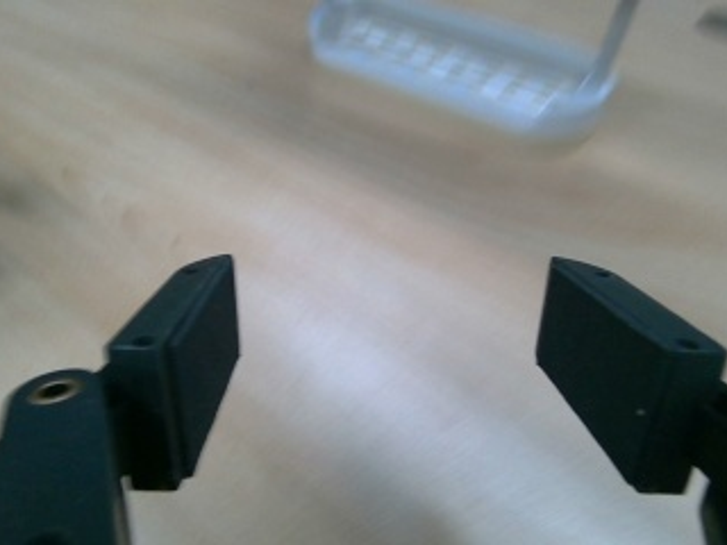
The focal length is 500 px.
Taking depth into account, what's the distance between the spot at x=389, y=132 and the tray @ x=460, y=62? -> 0.071 metres
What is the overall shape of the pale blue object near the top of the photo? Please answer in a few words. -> Elongated rectangle with rounded corners
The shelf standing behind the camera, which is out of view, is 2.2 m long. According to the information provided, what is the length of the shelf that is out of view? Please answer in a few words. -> 2.2 m
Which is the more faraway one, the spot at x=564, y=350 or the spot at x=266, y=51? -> the spot at x=266, y=51
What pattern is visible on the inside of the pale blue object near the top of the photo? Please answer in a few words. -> A grid-like pattern
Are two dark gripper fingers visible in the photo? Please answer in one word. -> Yes
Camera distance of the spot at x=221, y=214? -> 0.194 metres
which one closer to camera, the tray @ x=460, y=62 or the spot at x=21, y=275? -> the spot at x=21, y=275
